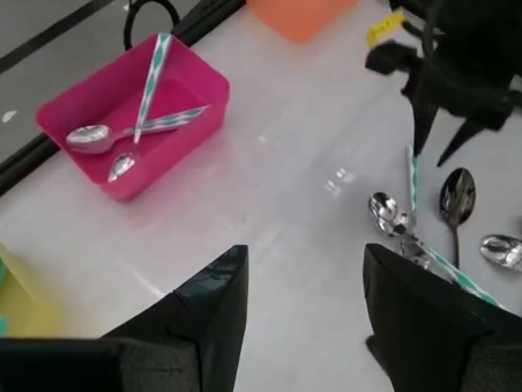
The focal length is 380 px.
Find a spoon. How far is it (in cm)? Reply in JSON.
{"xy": [457, 194], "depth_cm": 43.5}
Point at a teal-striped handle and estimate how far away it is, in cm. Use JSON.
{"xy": [163, 38], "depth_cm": 44.2}
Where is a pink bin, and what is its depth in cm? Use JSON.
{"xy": [101, 102], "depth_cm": 44.8}
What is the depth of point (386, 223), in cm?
42.9
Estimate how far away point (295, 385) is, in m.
0.37
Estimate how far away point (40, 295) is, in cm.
35.0
